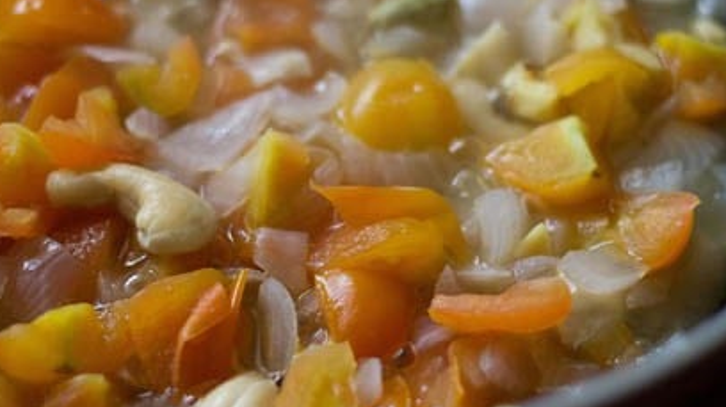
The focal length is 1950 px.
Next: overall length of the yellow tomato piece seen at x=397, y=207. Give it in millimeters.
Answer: 23 millimetres
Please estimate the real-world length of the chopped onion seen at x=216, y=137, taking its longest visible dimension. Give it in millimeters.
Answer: 21 millimetres
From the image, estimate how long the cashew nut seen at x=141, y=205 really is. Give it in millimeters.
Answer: 27 millimetres
